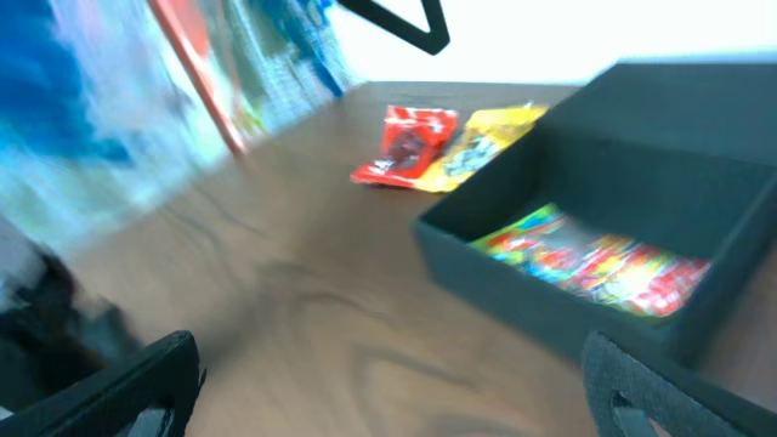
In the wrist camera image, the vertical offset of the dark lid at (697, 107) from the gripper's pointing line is 1.7 centimeters up.
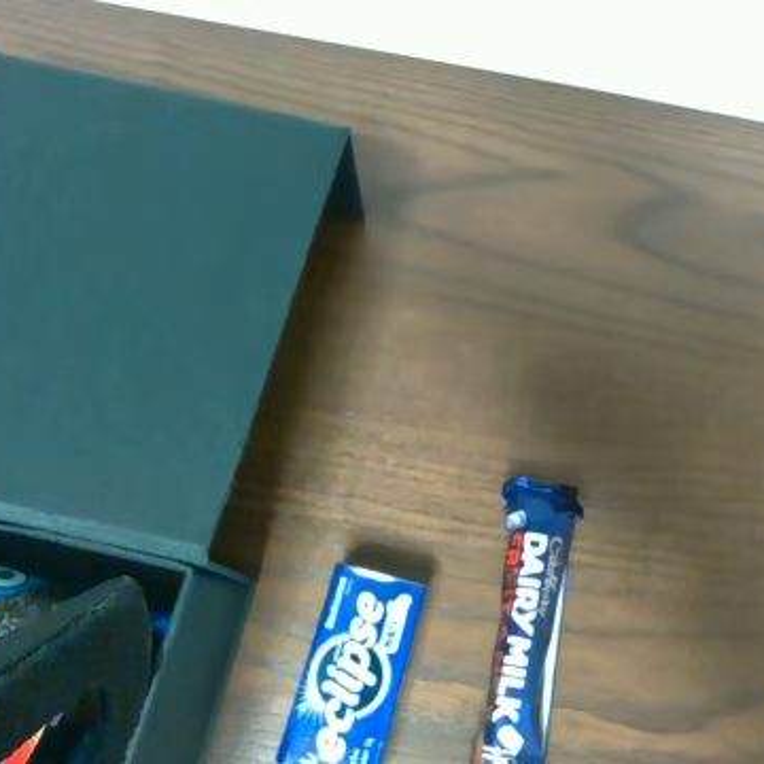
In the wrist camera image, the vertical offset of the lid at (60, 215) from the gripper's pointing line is 1.9 centimeters up.
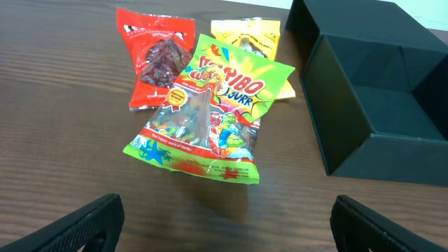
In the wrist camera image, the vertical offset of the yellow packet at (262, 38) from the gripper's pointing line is 4.0 centimeters up.
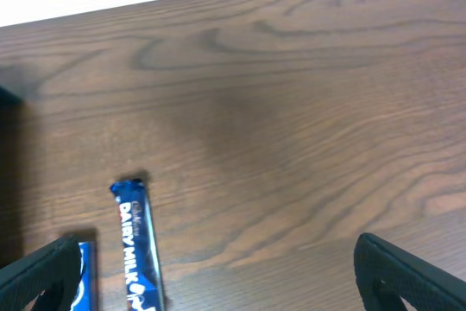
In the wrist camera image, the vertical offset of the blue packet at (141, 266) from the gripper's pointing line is 13.2 centimeters down.
